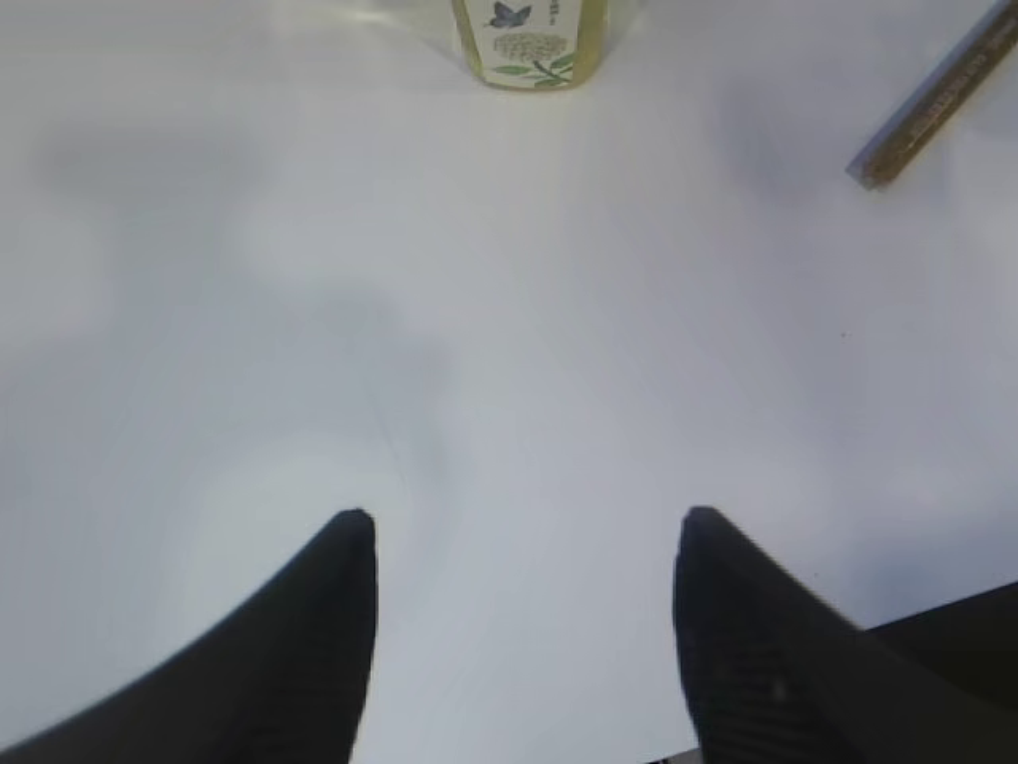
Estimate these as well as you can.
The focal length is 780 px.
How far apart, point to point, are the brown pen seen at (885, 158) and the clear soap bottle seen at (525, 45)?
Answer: 16.0 centimetres
